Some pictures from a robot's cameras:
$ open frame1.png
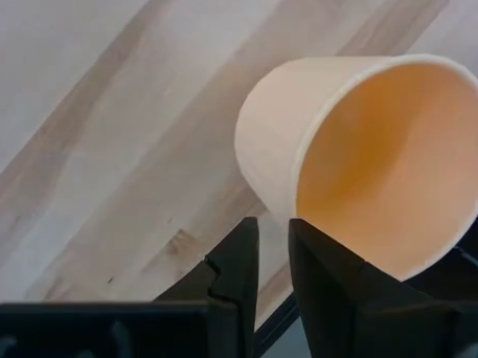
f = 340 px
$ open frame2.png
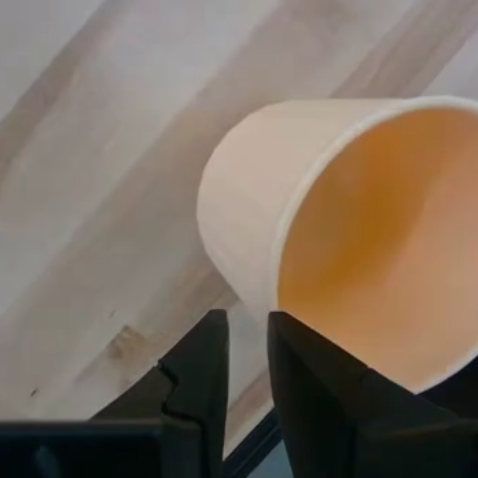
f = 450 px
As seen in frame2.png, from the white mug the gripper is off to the left.
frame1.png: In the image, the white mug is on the right.
